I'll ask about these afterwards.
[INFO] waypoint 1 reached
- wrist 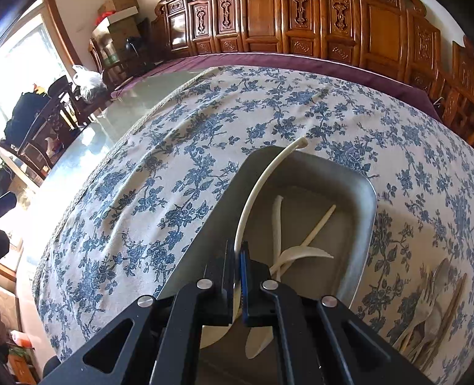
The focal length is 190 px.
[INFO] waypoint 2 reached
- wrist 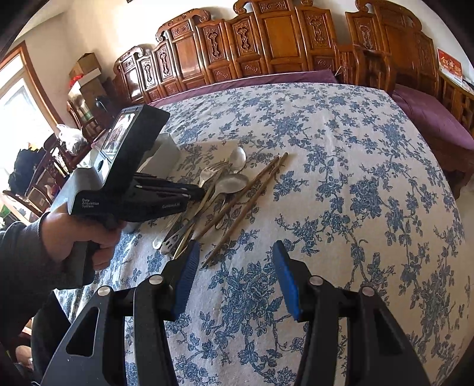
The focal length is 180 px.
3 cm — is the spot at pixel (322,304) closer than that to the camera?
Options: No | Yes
No
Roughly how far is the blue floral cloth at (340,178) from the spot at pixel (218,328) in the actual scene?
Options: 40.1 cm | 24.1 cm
24.1 cm
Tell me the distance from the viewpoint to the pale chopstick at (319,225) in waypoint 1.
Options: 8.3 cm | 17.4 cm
17.4 cm
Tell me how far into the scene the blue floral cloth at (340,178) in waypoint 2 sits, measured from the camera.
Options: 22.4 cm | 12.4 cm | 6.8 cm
22.4 cm
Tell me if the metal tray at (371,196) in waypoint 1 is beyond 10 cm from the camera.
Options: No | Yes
Yes
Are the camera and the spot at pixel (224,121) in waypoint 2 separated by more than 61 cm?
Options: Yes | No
No
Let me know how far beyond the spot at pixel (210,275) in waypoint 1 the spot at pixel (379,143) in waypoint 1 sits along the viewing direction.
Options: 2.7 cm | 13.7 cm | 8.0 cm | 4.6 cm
13.7 cm
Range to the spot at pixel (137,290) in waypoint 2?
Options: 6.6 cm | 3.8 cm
6.6 cm
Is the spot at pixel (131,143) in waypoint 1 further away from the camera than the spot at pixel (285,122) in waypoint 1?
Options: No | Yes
Yes
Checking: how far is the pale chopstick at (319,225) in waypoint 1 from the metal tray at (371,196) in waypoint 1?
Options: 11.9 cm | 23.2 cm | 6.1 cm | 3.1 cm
6.1 cm
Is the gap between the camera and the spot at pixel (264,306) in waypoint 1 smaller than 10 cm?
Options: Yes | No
Yes
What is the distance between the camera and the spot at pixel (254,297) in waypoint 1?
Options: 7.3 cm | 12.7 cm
7.3 cm
